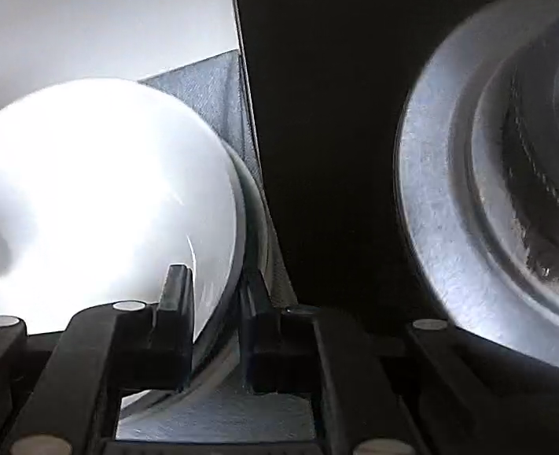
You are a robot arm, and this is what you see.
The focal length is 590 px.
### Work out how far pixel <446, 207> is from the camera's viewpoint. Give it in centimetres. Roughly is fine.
22cm

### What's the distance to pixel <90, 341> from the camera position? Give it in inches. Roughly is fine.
3in

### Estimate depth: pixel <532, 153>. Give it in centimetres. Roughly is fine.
18cm

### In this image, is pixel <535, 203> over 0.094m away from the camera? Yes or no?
yes

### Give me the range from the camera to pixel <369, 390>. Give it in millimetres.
75mm

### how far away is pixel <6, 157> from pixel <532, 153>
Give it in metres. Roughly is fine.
0.18m

